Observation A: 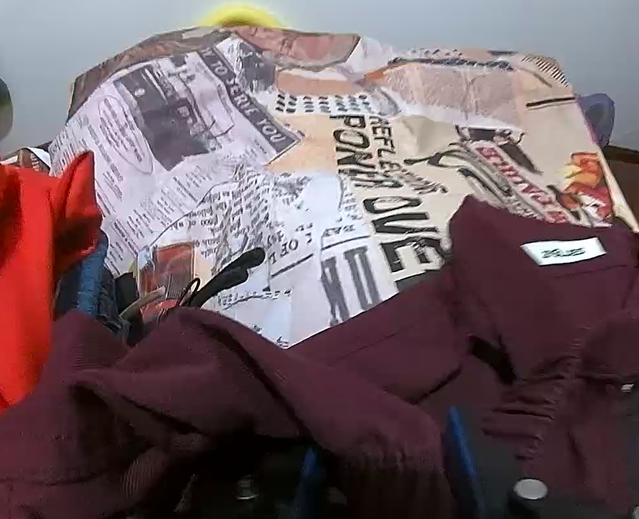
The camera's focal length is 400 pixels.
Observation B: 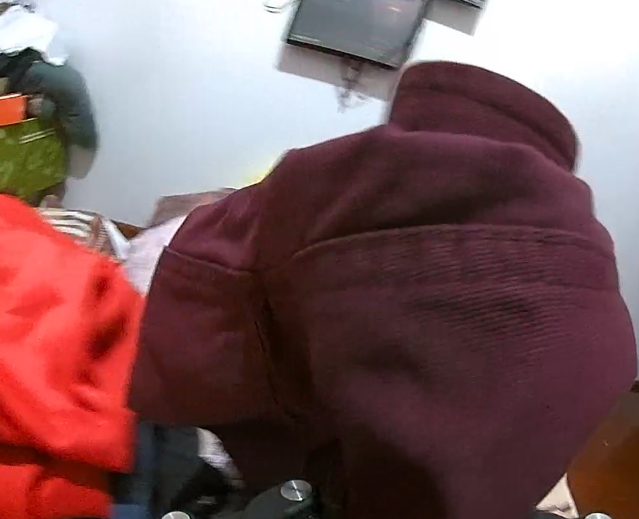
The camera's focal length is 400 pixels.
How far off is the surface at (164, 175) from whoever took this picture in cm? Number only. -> 145.6
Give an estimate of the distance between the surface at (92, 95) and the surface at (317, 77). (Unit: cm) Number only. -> 92.5
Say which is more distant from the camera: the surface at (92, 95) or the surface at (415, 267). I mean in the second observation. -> surface at (92, 95)
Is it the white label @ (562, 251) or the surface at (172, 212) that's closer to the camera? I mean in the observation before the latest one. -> white label @ (562, 251)
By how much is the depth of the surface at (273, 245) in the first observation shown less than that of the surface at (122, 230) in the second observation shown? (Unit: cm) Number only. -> 130.4
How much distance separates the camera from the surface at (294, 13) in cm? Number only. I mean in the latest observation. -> 111.9
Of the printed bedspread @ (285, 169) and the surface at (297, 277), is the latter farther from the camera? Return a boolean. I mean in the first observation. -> False
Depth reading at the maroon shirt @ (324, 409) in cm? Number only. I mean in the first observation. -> 9.5
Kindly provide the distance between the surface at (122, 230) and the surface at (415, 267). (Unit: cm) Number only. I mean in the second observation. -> 174.1
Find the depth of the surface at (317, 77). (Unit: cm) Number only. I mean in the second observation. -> 126.5
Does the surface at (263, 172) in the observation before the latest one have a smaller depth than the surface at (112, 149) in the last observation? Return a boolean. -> True
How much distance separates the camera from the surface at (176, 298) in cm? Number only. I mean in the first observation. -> 28.8
